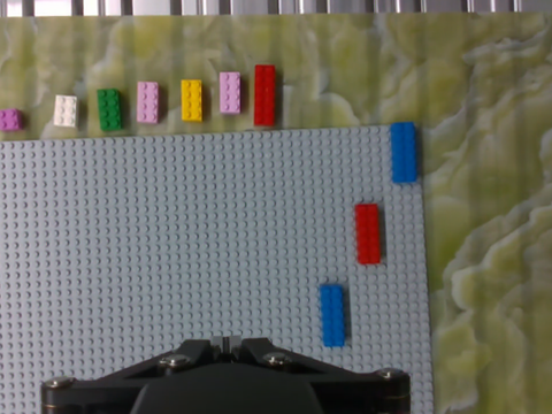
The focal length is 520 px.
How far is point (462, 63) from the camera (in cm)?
42.6
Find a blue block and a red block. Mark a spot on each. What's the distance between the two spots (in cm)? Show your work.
Blue block: pixel (331, 292), depth ≈ 40.7 cm
Red block: pixel (367, 211), depth ≈ 40.8 cm
Offset across the image ≈ 7.0 cm
Depth offset = 40.8 - 40.7 = 0.1 cm
Distance = sqrt(offset across the image^2 + depth offset^2) = sqrt(7.0^2 + 0.1^2) = 7.0 cm
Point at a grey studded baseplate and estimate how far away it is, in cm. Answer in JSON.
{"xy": [139, 243], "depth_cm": 41.4}
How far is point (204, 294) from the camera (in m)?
0.413
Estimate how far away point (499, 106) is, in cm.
42.5
